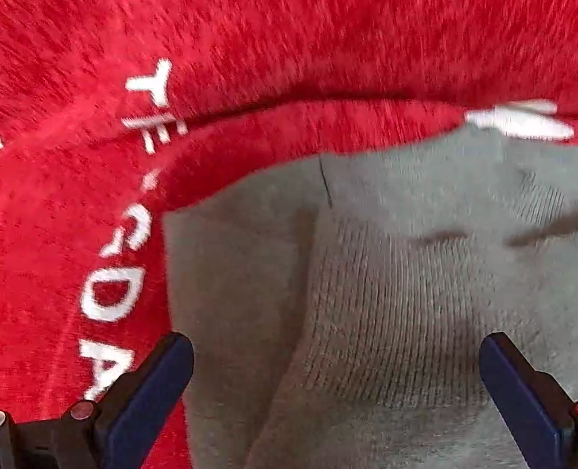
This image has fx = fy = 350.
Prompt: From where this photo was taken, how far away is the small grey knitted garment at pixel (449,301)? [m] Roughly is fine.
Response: 0.14 meters

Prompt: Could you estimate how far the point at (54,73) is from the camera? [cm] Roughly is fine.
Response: 20 centimeters

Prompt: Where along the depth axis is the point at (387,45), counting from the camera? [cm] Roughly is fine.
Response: 18 centimeters

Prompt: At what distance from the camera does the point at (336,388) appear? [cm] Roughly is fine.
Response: 13 centimeters

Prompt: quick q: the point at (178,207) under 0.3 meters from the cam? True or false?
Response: true

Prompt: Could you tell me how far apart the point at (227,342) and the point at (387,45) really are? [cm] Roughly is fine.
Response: 18 centimeters

